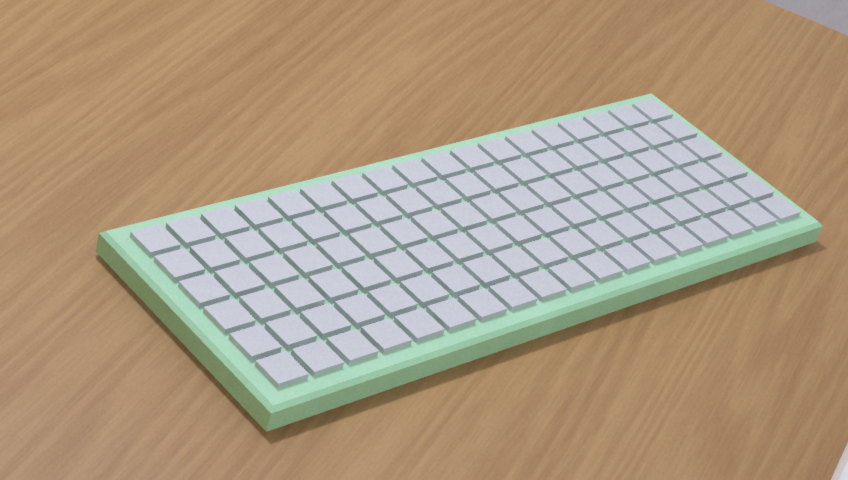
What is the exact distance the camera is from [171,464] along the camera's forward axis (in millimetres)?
806

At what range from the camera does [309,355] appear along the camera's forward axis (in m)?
0.85

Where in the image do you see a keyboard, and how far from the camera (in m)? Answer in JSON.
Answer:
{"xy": [448, 253], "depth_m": 0.945}

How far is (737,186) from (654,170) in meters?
0.04

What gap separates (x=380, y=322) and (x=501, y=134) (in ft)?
0.63

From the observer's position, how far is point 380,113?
1.06m

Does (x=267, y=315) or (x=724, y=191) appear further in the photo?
(x=724, y=191)

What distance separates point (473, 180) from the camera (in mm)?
998

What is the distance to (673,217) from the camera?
3.334ft

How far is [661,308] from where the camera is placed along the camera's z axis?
978mm

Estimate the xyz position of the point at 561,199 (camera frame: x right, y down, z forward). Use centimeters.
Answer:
(6.8, -2.0, 100.4)

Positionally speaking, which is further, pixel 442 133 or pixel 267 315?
pixel 442 133

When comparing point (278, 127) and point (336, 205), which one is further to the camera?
point (278, 127)

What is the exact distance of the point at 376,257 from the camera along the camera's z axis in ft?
3.03

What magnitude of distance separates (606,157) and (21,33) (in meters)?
0.30

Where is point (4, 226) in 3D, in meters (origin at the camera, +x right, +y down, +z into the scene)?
(-0.186, -0.006, 0.905)

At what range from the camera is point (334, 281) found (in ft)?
2.96

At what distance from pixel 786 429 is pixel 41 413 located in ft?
1.10
